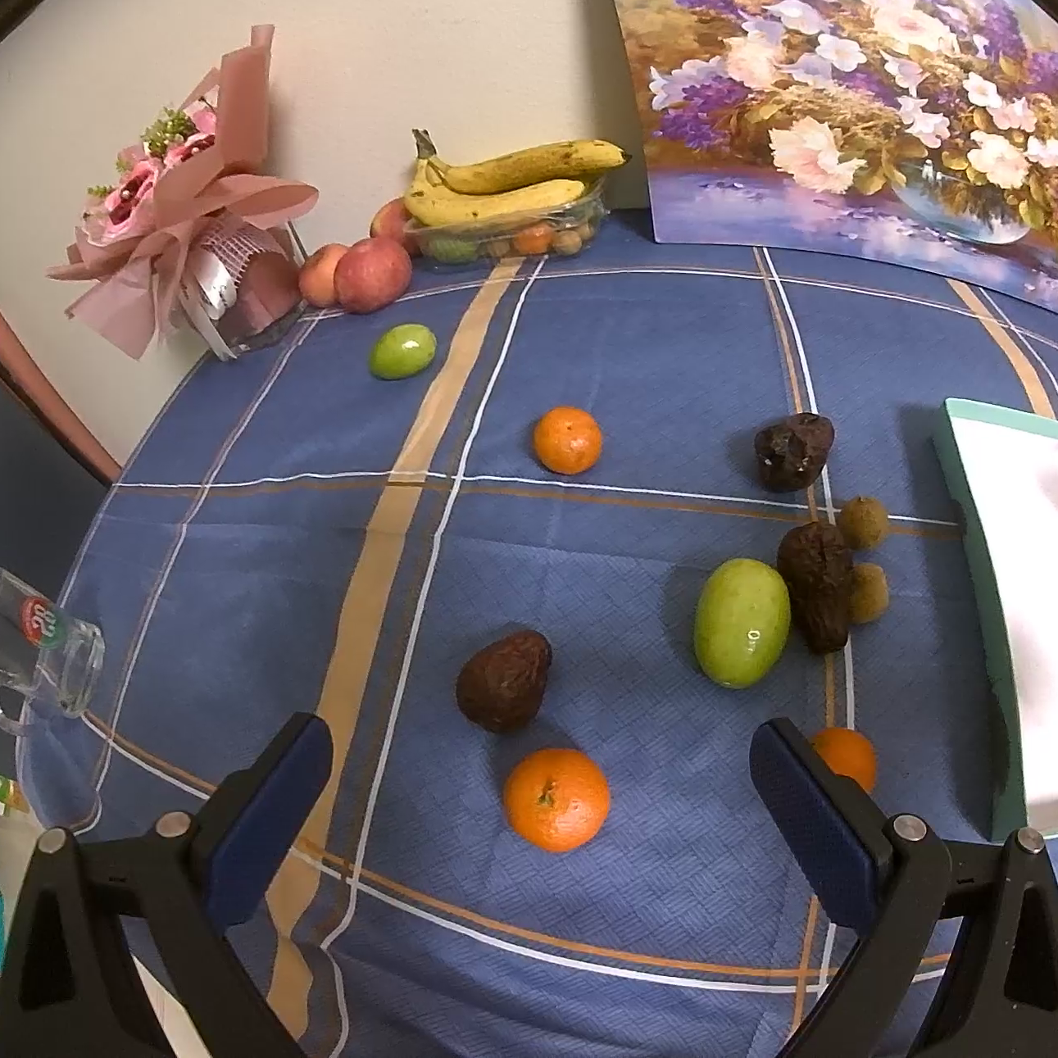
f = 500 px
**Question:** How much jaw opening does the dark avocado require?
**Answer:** Around 1.3in

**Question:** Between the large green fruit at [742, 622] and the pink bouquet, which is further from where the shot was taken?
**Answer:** The pink bouquet

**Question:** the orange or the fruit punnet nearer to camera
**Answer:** The orange

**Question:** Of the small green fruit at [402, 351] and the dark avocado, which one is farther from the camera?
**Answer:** The small green fruit

